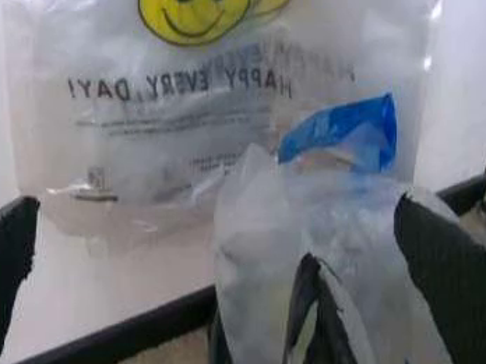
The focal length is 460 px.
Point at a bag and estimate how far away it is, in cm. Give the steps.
Location: (190, 13)
Opposite edges: (7, 57), (425, 57)
Span in pixels = 425 − 7 = 418 px
Physical span ≈ 32.7 cm
Depth = focal length × physical span ÷ span in pixels = 460 × 32.7 ÷ 418 = 36.0 cm
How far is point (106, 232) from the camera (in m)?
0.423
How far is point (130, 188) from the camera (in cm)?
40.8
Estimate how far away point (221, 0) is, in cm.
38.8
